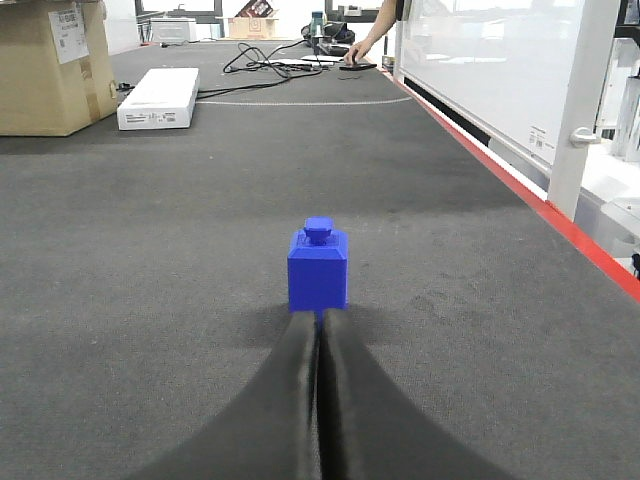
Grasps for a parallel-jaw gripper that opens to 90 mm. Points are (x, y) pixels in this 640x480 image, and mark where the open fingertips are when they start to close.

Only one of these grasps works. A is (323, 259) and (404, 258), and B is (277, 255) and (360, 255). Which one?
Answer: B

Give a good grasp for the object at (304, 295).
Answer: [[277, 255], [360, 257]]

